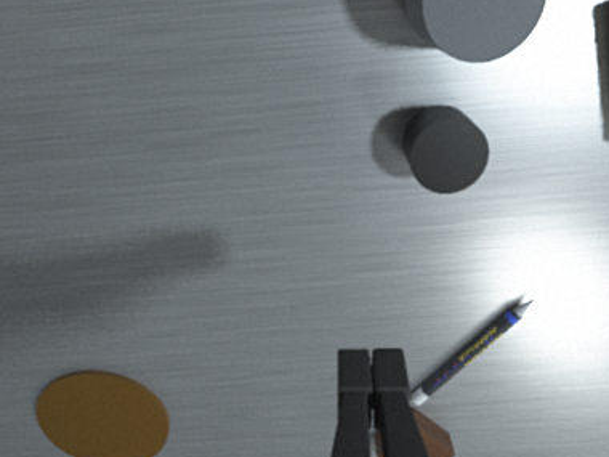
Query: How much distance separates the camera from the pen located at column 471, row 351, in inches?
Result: 11.3in
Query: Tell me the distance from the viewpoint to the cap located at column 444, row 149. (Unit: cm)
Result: 21.3cm
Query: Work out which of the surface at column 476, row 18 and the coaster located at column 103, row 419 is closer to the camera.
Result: the surface at column 476, row 18
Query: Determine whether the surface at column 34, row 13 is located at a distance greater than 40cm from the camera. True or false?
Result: false
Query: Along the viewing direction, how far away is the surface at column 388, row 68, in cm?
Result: 22.5cm
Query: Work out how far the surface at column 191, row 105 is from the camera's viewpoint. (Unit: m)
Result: 0.238m
